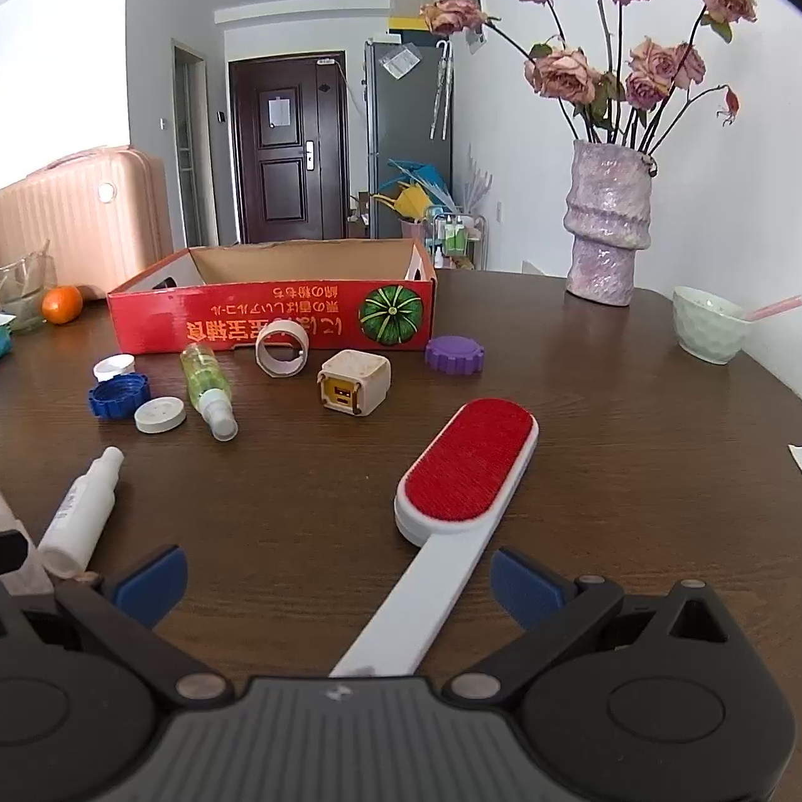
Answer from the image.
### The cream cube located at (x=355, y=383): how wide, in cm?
5.6cm

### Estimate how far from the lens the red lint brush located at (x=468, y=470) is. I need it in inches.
9.5in

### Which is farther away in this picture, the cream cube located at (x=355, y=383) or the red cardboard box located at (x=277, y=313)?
the red cardboard box

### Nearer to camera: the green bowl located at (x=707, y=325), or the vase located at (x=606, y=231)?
the green bowl

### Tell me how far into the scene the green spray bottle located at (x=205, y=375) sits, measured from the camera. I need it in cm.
34.3cm

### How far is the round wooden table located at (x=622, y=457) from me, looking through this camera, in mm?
290mm

